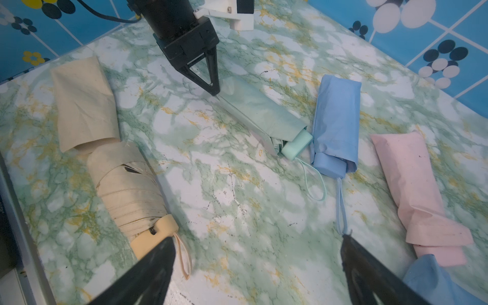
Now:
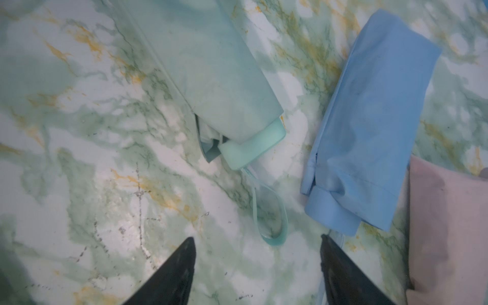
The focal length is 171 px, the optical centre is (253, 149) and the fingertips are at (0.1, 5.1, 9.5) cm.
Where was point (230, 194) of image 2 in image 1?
[273, 169]
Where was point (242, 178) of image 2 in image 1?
[277, 161]
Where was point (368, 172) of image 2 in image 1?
[335, 137]
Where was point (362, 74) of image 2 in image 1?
[323, 101]
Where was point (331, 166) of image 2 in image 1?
[319, 140]
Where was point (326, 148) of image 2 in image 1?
[316, 134]
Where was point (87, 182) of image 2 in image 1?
[208, 172]
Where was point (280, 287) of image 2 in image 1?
[312, 217]
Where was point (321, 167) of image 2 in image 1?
[316, 143]
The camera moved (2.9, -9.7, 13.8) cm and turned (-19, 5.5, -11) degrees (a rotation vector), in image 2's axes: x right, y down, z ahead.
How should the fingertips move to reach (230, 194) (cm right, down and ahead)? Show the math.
Same point in image 1: (273, 169)
Lens distortion: small
With the camera's turn undone = (273, 169) rotated by (19, -5.5, 11) degrees = (258, 114)
Shift in y = 114 - 194 = -80 px
Pixels from centre = 114 - 149 = -35 px
Depth = (focal length * move down - pixels from centre * move ahead) / shift = (171 * (-9.7) - (-35) * 13.8) / (-80) = (-1658.7 - (-483)) / (-80) = -1175.7 / (-80) = 14.7 cm
Right of the camera: about -1.9 cm
Down from the camera: about 3.6 cm
Offset = (right, down, depth) - fingertips = (-1.9, 3.6, 14.7) - (0.1, 5.1, 9.5) = (-2.0, -1.5, 5.2) cm
Would the fingertips close on that exact spot? no
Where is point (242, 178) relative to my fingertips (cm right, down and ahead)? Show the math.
Same point in image 1: (277, 161)
Lens distortion: small
With the camera's turn undone = (277, 161) rotated by (19, -5.5, 11) degrees = (264, 107)
Shift in y = 107 - 178 = -71 px
Pixels from centre = 107 - 149 = -42 px
Depth = (focal length * move down - pixels from centre * move ahead) / shift = (171 * (-9.7) - (-42) * 13.8) / (-71) = (-1658.7 - (-579.6)) / (-71) = -1079.1 / (-71) = 15.2 cm
Right of the camera: about -1.0 cm
Down from the camera: about 2.4 cm
Offset = (right, down, depth) - fingertips = (-1.0, 2.4, 15.2) - (0.1, 5.1, 9.5) = (-1.1, -2.7, 5.7) cm
Would the fingertips close on that exact spot? no
